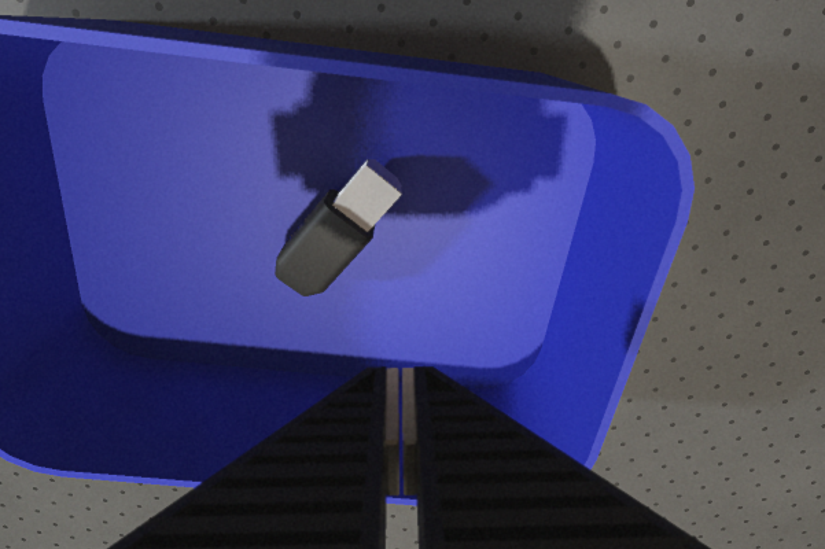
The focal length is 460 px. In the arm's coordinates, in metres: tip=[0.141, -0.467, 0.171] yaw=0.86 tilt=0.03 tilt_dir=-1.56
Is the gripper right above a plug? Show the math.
Plug: pixel (337, 229)
Where the gripper would land: (404, 235)
Offset right in the image: about -0.021 m
Offset up in the image: about 0.010 m
Image right, in the arm's axes = (cos(yaw), sin(yaw)) = (cos(0.86), sin(0.86)) = (0.652, 0.758)
Image up, in the arm's axes = (-sin(yaw), cos(yaw)) = (-0.758, 0.652)
Move = offset right * image right + offset up * image up = -0.021 * (0.652, 0.758) + 0.010 * (-0.758, 0.652) = (-0.021, -0.009) m
New position = tip + move = (0.141, -0.467) + (-0.021, -0.009) = (0.120, -0.476) m
Distance to move = sqrt((-0.021)^2 + (-0.009)^2) = 0.023 m
Lined up (within 0.02 m)? 0.023 >= 0.02, so no
